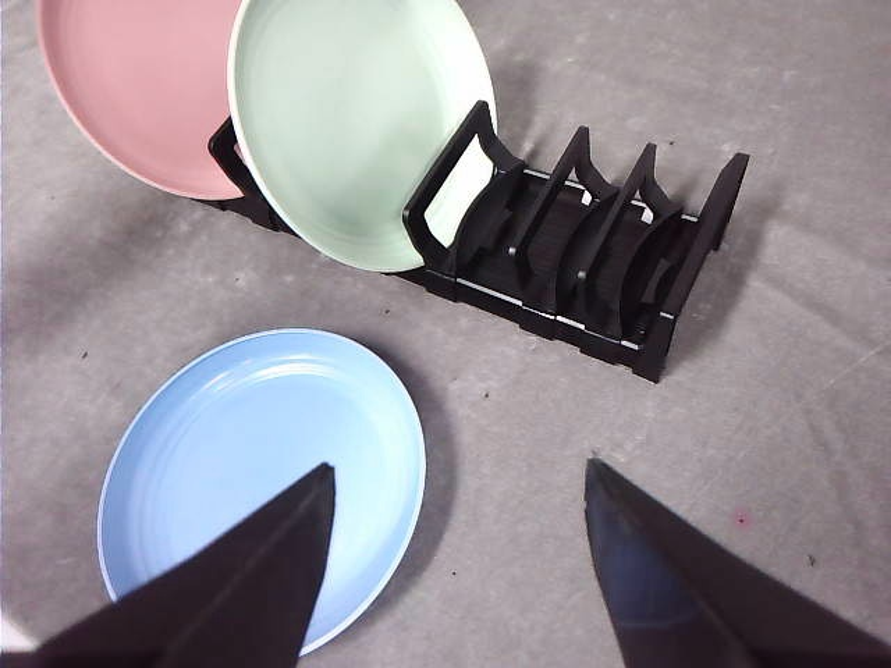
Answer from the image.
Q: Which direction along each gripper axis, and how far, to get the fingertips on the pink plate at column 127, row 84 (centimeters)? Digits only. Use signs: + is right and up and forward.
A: -23.1, 7.4, 37.2
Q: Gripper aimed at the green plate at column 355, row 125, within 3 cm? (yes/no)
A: no
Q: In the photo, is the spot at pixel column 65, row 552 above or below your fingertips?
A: below
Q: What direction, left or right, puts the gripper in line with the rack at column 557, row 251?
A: right
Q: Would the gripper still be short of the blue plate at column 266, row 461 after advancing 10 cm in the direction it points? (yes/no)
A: yes
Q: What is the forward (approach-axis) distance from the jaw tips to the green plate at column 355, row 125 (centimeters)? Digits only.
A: 32.2
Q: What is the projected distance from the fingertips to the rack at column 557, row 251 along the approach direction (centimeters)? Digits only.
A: 30.1
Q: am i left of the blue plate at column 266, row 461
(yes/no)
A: no
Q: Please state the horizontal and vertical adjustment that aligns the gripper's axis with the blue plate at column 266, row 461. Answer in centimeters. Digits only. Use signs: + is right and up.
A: -12.0, -14.6
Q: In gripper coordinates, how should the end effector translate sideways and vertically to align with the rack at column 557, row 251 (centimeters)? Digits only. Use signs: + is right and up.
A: 6.6, -2.8
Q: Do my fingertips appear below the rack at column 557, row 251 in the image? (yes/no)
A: yes
